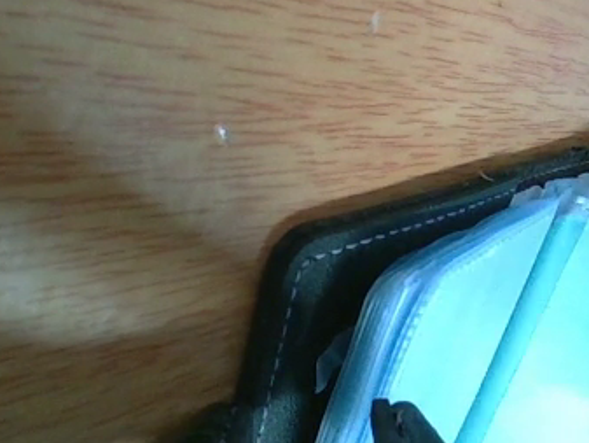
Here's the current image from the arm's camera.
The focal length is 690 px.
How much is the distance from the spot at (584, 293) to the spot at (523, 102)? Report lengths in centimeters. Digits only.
5.2

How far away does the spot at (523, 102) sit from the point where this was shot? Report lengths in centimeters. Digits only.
11.7

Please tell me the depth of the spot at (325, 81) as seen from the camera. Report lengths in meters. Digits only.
0.077

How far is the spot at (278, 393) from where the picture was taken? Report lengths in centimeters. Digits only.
9.3

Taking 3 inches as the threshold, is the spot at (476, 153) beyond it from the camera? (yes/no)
yes

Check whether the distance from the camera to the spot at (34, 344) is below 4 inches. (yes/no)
yes

